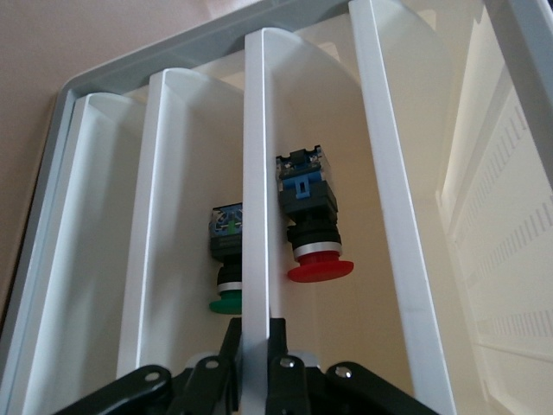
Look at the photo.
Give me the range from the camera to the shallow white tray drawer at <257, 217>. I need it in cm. I'd say 16.5 cm.
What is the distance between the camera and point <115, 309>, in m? I'd say 0.227 m.
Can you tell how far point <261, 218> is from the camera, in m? It's roughly 0.165 m from the lens.
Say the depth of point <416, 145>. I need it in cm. Maybe 32.1 cm.
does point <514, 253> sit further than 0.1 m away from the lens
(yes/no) Yes
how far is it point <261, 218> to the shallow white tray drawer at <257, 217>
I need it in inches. About 0.1 in apart.
